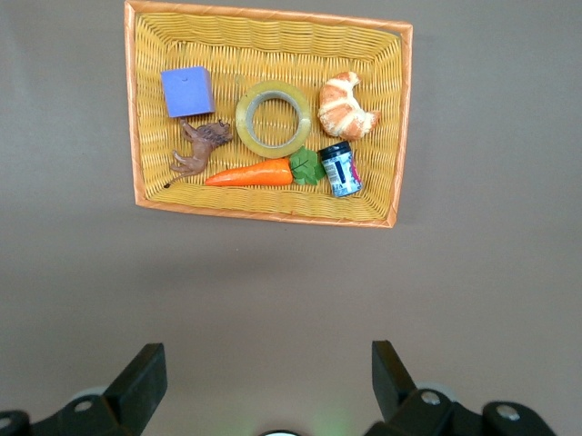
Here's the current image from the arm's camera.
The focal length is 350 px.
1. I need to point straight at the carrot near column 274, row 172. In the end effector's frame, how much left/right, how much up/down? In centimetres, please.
1.4 cm left; 8.8 cm up
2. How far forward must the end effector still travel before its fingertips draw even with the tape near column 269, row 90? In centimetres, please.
Roughly 36.7 cm
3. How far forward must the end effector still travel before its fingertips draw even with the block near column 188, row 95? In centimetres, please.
Roughly 35.5 cm
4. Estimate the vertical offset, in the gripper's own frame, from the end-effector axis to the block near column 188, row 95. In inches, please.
7.6 in up
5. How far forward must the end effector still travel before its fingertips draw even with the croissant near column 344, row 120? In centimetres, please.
Roughly 36.8 cm
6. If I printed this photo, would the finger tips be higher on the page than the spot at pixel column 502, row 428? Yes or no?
Yes
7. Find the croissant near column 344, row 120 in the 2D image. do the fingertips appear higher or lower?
Lower
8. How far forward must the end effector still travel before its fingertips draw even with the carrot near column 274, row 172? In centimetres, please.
Roughly 38.7 cm
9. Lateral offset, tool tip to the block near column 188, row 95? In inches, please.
5.2 in left
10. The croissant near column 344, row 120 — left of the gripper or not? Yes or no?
No
